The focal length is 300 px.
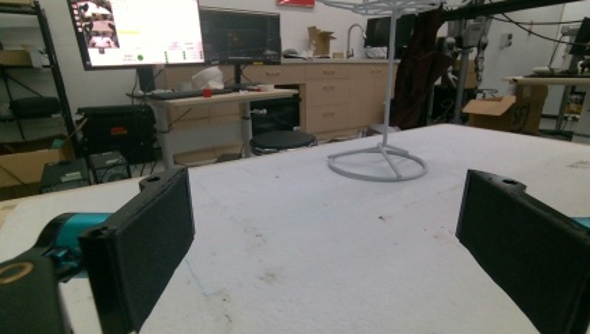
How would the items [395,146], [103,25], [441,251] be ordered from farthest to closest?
[103,25]
[395,146]
[441,251]

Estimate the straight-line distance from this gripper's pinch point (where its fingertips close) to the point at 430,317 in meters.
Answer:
0.122

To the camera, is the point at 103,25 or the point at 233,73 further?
the point at 233,73

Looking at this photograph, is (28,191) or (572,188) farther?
(28,191)

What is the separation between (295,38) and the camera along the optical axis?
3038 millimetres

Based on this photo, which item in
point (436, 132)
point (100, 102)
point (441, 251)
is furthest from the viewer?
point (100, 102)

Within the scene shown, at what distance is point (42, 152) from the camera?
194.3 cm

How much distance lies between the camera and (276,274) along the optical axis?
21.3cm

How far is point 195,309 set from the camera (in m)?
0.183

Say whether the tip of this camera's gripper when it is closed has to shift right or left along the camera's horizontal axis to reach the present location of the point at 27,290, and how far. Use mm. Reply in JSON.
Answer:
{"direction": "left", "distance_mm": 54}

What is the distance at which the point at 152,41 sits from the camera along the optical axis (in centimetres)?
153.3

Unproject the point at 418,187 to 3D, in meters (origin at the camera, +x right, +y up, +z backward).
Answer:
(0.146, -0.024, -0.359)

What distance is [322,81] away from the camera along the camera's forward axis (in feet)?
8.414

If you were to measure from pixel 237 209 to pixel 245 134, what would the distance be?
1.868m

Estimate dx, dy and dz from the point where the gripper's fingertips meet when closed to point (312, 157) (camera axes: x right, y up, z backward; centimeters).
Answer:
(1.8, 2.2, -36.6)

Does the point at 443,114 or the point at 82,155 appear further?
the point at 443,114

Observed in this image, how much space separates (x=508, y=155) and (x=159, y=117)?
1.652 meters

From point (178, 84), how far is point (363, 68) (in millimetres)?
1723

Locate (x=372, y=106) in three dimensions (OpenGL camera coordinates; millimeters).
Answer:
(748, 590, -2936)

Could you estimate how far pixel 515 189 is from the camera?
78mm

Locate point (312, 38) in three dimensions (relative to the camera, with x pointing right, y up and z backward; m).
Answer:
(0.170, 1.279, -2.990)

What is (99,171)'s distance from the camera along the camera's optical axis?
4.702ft

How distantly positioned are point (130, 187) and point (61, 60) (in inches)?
110.72

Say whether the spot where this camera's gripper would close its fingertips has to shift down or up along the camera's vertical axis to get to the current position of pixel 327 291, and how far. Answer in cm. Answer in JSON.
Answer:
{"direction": "down", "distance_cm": 7.4}

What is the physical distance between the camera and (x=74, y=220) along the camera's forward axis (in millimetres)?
69

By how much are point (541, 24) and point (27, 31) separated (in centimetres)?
460.2

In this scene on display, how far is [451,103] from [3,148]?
338.6 cm
